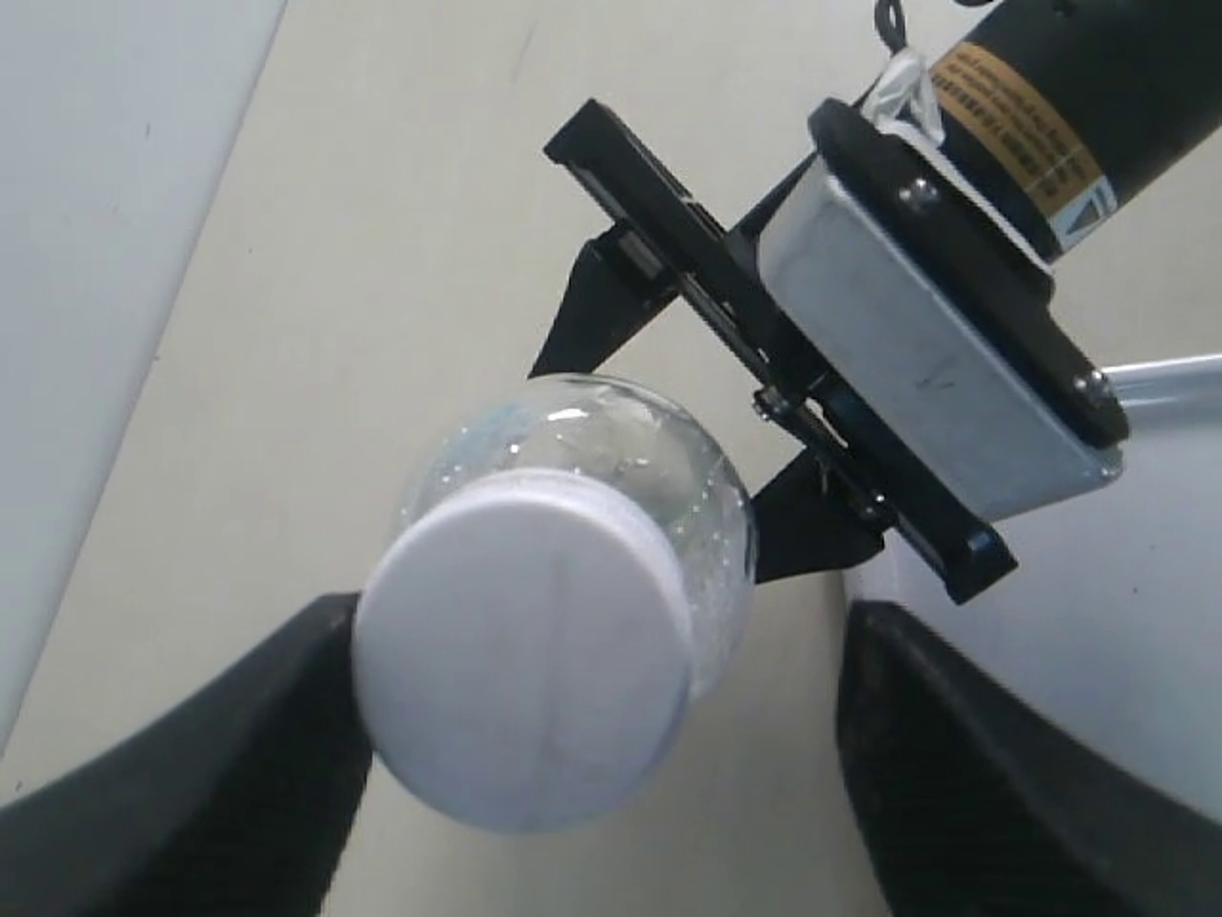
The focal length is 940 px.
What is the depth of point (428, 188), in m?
0.415
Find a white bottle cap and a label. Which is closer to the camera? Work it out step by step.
White bottle cap: at (524, 635), depth ≈ 10.1 cm
Label: at (986, 94), depth ≈ 20.9 cm
Comparison: 10.1 < 20.9
Answer: white bottle cap
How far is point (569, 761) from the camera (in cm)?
10.0
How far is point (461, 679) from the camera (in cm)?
10.1
